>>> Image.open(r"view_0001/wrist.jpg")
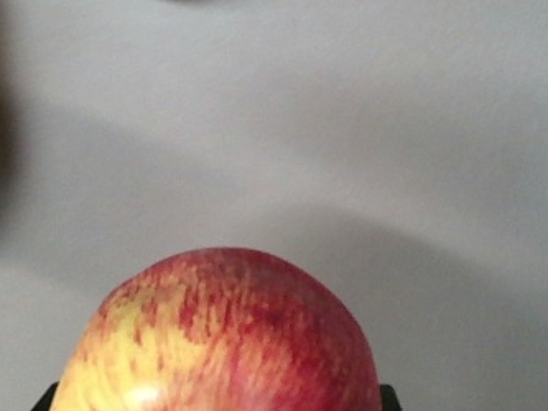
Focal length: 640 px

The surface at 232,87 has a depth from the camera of 242 millimetres.
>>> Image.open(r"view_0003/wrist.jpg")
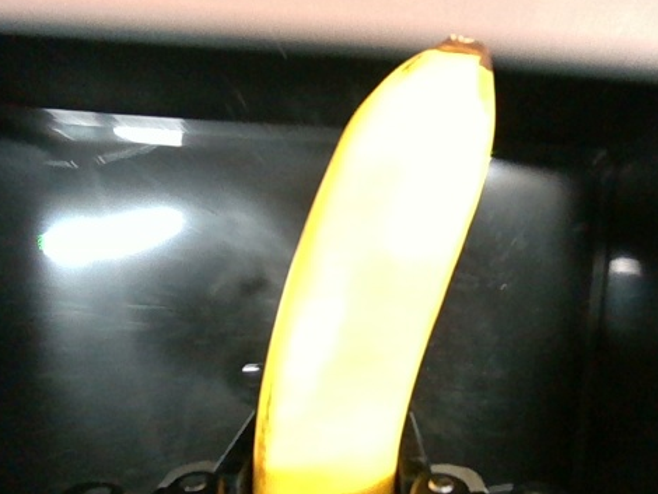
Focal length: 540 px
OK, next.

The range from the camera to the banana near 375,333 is 120 millimetres.
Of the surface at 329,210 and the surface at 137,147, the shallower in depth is the surface at 329,210.
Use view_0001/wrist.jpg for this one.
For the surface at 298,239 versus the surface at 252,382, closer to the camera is the surface at 252,382.
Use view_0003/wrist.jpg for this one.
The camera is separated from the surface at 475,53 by 121 millimetres.
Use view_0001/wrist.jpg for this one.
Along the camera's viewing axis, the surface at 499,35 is 230 millimetres out.
